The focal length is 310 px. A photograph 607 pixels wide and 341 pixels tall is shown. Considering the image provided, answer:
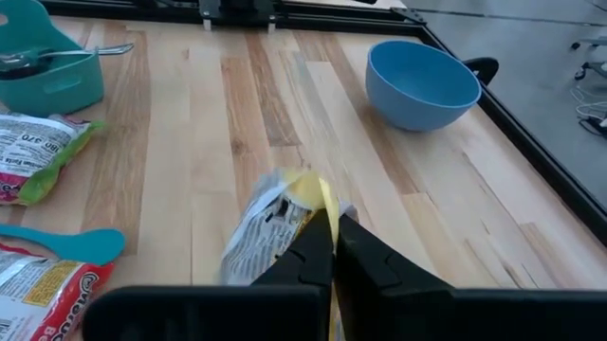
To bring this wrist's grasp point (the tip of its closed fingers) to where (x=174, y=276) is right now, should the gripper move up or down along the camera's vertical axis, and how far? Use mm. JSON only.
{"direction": "down", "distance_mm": 66}

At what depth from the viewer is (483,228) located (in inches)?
13.34

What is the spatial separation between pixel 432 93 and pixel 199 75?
0.33 m

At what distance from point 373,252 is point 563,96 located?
3338 mm

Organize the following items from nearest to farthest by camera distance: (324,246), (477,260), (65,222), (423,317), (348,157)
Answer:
1. (423,317)
2. (324,246)
3. (65,222)
4. (477,260)
5. (348,157)

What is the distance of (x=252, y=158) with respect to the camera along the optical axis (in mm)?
346

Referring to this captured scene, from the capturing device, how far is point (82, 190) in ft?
0.93

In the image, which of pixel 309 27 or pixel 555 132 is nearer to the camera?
pixel 309 27

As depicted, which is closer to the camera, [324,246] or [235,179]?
[324,246]

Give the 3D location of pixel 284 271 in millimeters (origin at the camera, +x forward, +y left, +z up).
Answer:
(64, 4, -20)

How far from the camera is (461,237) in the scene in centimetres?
32.6

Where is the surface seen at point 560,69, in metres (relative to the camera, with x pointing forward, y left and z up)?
(2.853, -2.397, 0.961)

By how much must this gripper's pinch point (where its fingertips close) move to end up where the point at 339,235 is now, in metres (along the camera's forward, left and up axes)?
(-0.024, 0.001, 0.001)

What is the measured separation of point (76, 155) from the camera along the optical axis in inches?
12.09

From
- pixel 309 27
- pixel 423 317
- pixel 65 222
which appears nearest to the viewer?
pixel 423 317

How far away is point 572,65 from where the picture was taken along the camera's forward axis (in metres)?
2.95

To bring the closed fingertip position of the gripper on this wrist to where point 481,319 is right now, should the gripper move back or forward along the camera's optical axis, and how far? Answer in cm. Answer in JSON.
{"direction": "back", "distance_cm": 7.4}

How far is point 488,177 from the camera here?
1.294ft

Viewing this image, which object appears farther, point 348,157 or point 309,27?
point 309,27

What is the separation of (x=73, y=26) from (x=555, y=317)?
23.45 inches

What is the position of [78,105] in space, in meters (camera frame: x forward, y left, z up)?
(0.339, 0.249, 0.074)

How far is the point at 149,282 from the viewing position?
243 millimetres

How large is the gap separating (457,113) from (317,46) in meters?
0.27

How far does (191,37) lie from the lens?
48.3 cm

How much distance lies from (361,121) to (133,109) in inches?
11.30

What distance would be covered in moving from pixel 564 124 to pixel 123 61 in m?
2.86

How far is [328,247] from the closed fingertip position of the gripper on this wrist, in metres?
0.03
